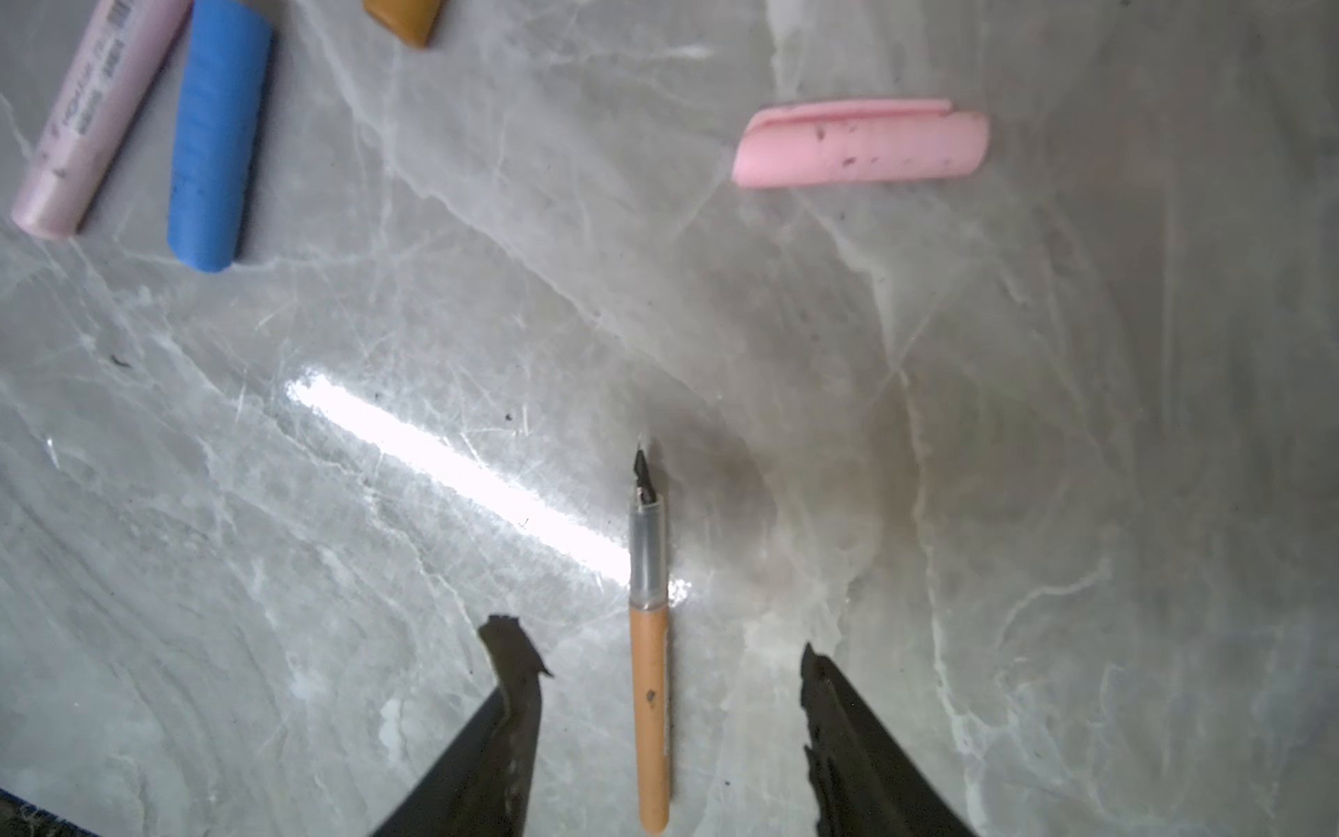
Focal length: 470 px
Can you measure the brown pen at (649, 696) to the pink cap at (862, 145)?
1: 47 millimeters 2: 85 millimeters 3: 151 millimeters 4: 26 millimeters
3: 151 millimeters
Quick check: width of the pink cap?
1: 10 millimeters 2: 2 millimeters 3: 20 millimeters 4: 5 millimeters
3: 20 millimeters
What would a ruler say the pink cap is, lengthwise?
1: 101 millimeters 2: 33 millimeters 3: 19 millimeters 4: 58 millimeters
4: 58 millimeters
